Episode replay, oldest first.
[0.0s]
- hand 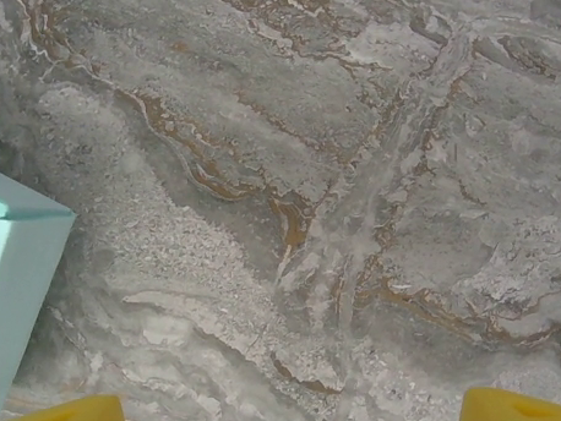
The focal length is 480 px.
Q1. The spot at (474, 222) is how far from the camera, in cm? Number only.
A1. 26.4

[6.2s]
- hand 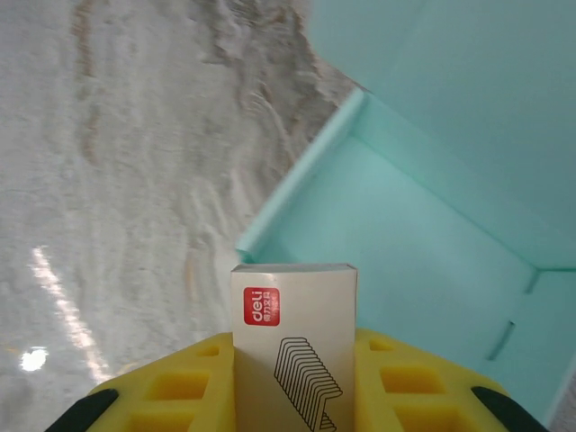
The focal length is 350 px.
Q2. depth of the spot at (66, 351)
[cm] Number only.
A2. 17.8

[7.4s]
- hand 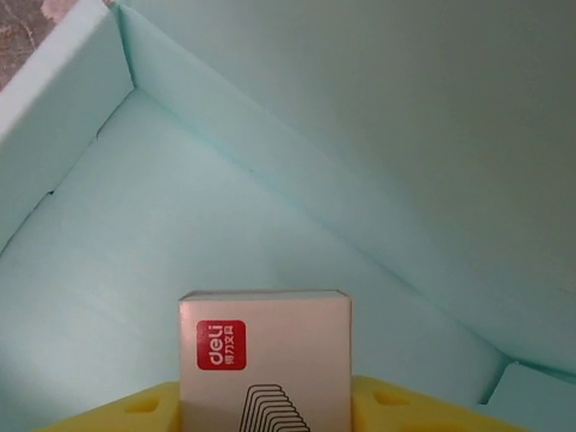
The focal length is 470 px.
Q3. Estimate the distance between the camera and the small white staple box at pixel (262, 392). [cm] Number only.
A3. 7.8

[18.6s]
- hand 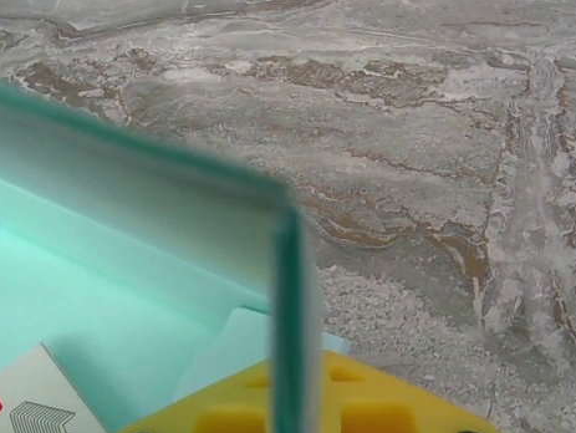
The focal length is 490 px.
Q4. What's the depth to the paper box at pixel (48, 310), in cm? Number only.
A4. 19.1

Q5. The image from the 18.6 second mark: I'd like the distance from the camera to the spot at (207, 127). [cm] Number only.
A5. 27.5

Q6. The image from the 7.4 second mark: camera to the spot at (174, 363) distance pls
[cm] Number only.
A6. 12.6

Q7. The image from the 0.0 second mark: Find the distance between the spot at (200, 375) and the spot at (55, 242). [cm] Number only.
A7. 9.4

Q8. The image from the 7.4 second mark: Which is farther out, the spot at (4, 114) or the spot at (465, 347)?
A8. spot at (465, 347)

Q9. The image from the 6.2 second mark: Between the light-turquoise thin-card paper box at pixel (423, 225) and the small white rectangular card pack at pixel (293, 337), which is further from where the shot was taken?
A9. light-turquoise thin-card paper box

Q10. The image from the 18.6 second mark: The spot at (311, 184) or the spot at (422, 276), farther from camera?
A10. spot at (311, 184)

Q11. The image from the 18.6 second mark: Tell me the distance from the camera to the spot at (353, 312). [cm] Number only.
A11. 19.7

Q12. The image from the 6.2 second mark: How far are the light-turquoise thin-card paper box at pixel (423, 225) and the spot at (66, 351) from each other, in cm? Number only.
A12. 20.5

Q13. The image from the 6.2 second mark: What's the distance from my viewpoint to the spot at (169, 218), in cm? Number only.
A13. 19.5

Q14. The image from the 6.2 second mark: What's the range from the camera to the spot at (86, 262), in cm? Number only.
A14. 18.7

